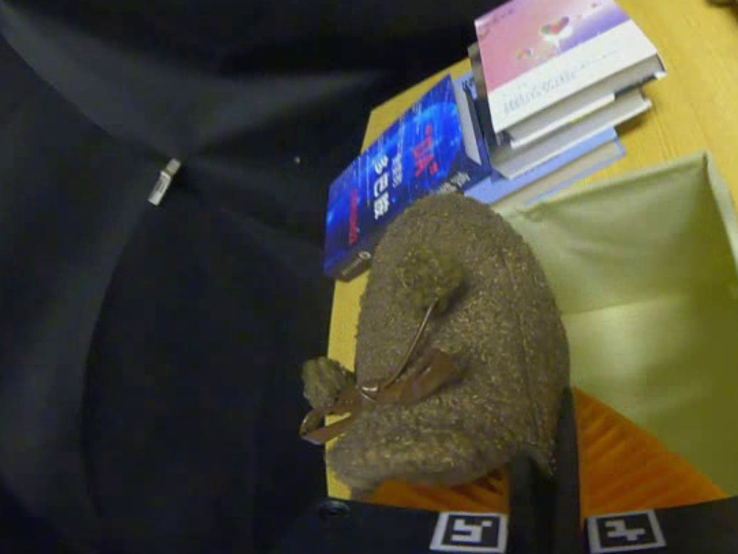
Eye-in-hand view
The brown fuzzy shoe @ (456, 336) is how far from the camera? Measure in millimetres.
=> Somewhere near 127 millimetres.
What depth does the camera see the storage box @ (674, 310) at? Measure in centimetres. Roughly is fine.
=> The storage box @ (674, 310) sits about 27 centimetres away.
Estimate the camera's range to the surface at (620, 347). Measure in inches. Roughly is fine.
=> I'd estimate 11 inches.
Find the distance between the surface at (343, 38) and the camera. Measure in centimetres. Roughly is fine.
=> Around 66 centimetres.
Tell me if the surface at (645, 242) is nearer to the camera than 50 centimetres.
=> Yes
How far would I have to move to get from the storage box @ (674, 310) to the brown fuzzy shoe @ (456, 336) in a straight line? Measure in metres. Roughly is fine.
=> 0.24 metres or so.
